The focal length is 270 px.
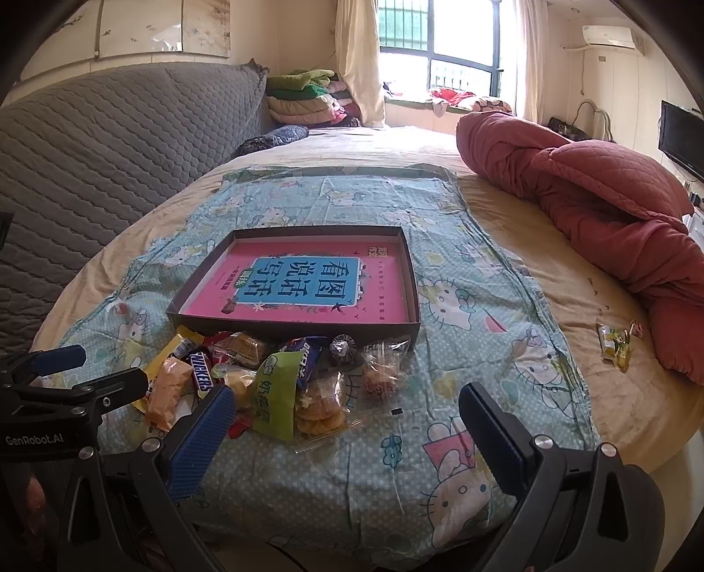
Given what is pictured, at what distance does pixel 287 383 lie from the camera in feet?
0.667

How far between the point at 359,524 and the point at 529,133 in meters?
0.954

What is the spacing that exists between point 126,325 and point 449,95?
3.724m

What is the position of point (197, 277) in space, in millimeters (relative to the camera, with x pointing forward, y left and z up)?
(353, 223, 45)

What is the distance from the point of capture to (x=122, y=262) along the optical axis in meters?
0.434

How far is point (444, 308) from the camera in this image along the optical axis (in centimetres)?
33.3

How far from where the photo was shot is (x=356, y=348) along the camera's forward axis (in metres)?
0.259

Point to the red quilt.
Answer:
(616, 198)

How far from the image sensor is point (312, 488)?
0.582ft

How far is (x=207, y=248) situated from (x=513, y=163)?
2.793 feet

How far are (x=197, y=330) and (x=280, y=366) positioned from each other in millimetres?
151

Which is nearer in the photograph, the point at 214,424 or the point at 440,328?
the point at 214,424

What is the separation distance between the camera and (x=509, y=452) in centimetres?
6.6

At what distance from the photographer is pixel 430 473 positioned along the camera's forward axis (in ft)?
0.602

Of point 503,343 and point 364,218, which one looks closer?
point 503,343

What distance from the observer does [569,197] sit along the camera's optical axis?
1.611ft

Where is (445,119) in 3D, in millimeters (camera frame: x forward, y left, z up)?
(2226, -1030, 2016)
